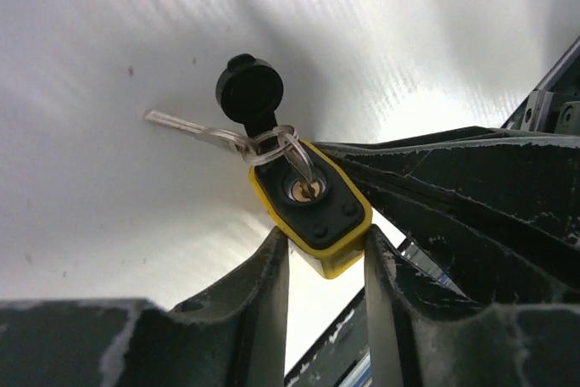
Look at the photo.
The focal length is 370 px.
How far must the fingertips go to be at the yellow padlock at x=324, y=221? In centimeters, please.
2.7 cm
